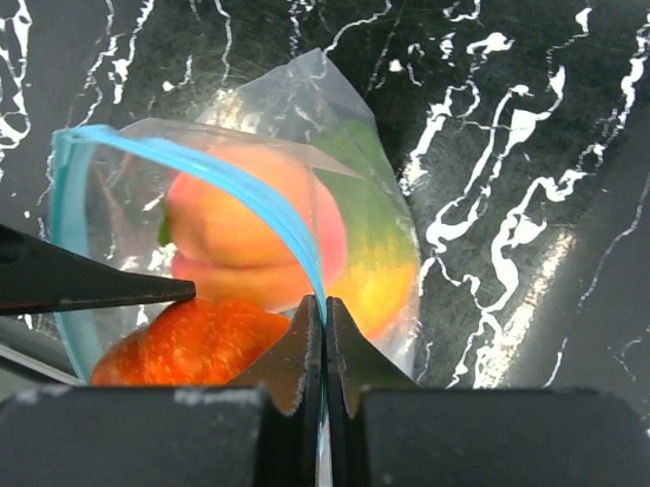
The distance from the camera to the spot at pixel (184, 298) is 0.16 metres.
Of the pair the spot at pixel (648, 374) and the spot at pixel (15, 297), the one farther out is the spot at pixel (648, 374).
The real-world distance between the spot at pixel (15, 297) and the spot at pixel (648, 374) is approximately 0.34 metres.
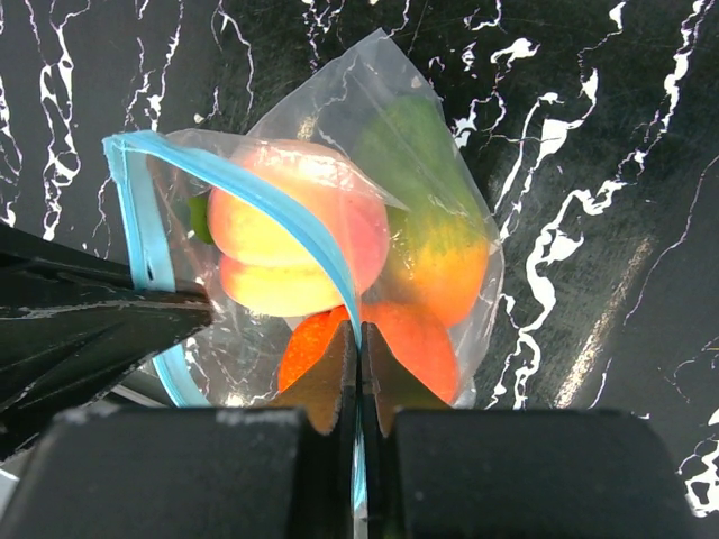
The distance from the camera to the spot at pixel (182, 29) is 0.26 metres.
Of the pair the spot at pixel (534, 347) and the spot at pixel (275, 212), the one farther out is the spot at pixel (534, 347).
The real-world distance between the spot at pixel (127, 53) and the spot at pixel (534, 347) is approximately 0.31 metres.
